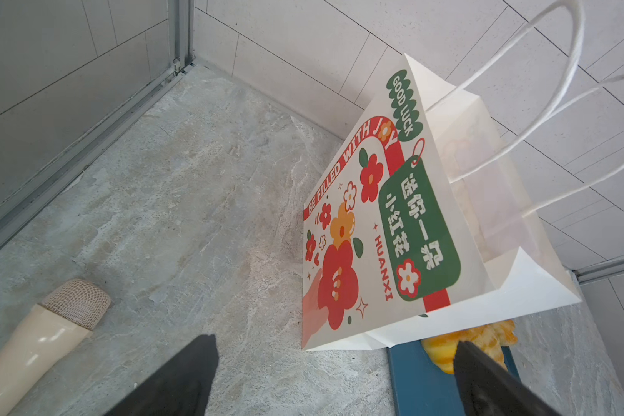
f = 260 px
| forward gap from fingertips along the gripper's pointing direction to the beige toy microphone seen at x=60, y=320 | 0.091 m |
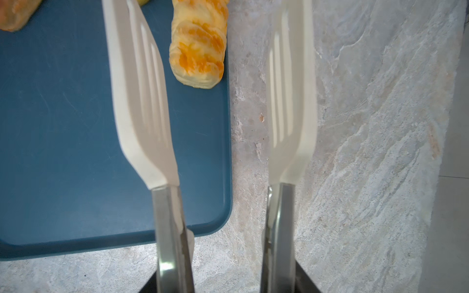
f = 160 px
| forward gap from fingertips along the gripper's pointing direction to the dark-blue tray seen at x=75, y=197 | 0.086 m |
